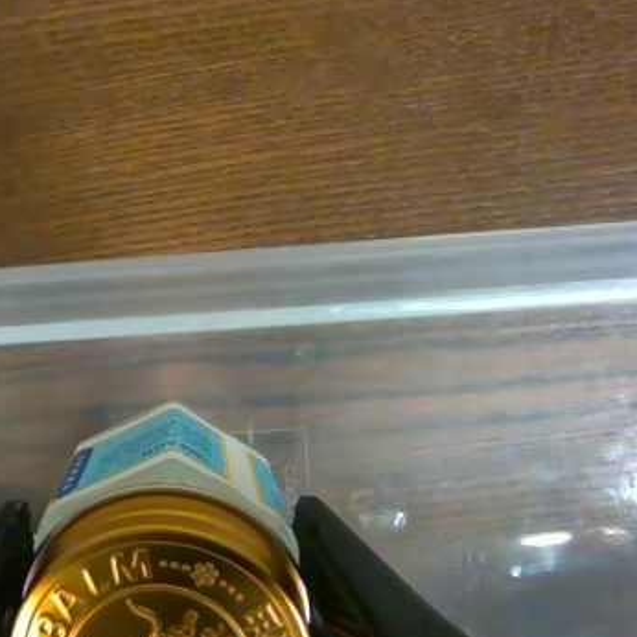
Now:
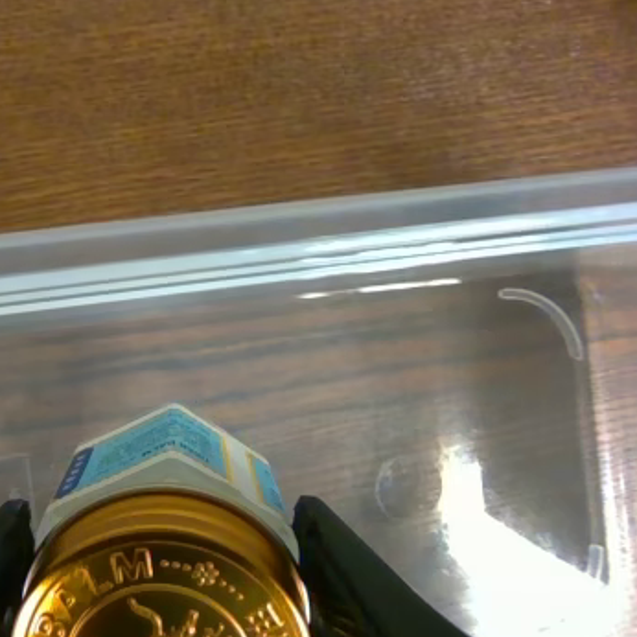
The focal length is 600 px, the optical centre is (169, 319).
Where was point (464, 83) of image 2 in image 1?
out of view
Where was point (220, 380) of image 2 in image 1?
[517, 363]
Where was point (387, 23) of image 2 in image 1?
out of view
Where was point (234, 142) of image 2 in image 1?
[565, 93]
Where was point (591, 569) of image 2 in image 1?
out of view
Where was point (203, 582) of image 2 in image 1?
moved
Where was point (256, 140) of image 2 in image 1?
[591, 91]
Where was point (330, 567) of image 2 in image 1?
on the gripper
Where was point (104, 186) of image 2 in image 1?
[408, 141]
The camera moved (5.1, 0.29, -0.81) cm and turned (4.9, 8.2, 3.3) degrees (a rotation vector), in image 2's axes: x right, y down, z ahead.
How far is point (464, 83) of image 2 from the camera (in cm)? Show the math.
In image 1: out of view, so can't triangulate
Depth by eye: about 16.8 cm
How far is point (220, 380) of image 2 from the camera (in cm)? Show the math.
In image 1: (517, 363)
Lens distortion: small
Corrected for the turn = (517, 363) rotated by (-4.9, -8.2, -3.3) degrees = (416, 394)
Shift in x = 416 - 220 = 196 px
Pixels from centre = 416 - 169 = 247 px
Depth = (focal length * move right - pixels from centre * move ahead) / shift = (600 * 5.1 - 247 * (-0.81)) / 196 = (3060 - (-200.07)) / 196 = 3260.07 / 196 = 16.6 cm
